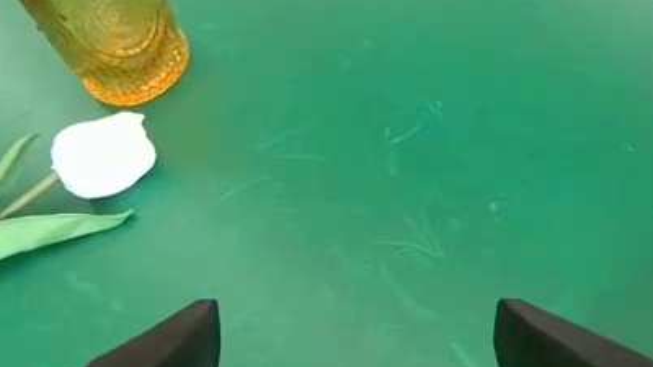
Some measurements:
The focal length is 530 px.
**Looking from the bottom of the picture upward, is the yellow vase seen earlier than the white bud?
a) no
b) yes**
a

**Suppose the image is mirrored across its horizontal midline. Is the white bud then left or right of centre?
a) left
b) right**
a

